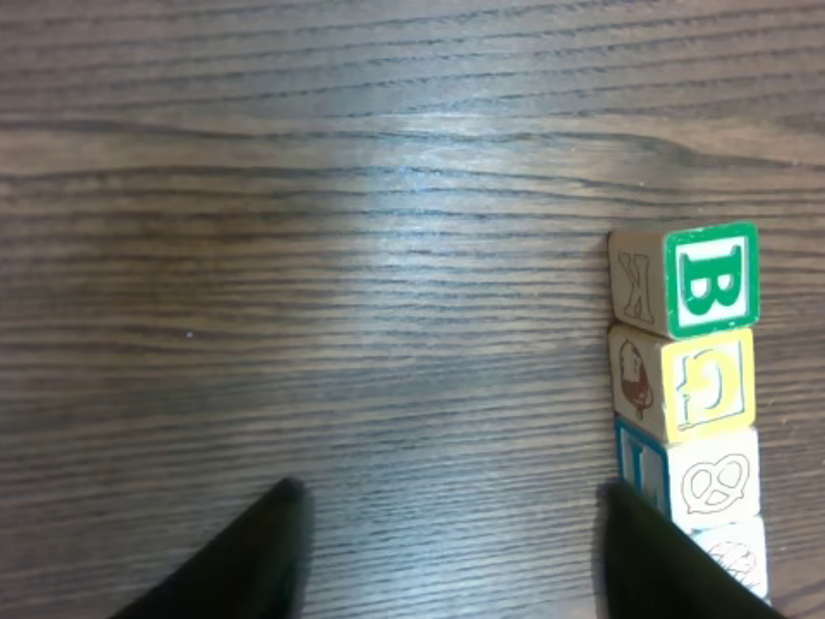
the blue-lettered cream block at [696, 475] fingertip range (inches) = 4.0
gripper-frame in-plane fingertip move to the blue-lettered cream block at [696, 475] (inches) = 2.9 to the right; 1.7 down
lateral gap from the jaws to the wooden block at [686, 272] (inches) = 2.6 to the right
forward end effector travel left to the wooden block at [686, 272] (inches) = 2.7
